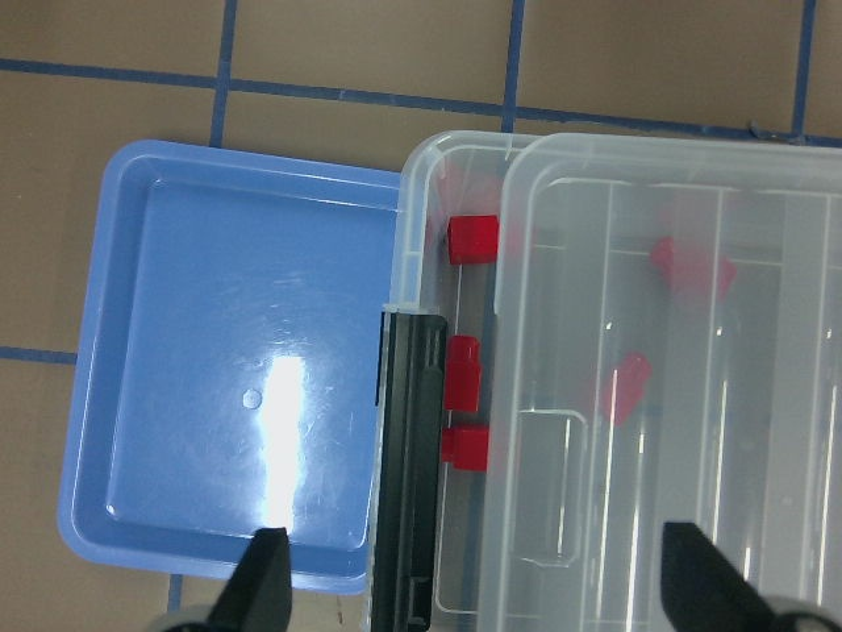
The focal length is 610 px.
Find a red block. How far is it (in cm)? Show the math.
Pixel: (471, 233)
Opposite edges: (472, 216), (472, 263)
Size in the image = 263 - 216 = 47 px
Real size ≈ 3.6 cm
Depth = focal length * real size / size in the image = 610 * 3.6 / 47 = 46.7 cm
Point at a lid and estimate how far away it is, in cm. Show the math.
Pixel: (224, 414)
Opposite edges: (207, 575), (258, 155)
Size in the image = sqrt((258 - 207)^2 + (575 - 155)^2) = 423 px
Real size ≈ 32.7 cm
Depth = focal length * real size / size in the image = 610 * 32.7 / 423 = 47.2 cm
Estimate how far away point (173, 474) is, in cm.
49.2
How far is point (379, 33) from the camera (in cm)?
49.8
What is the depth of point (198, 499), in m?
0.492
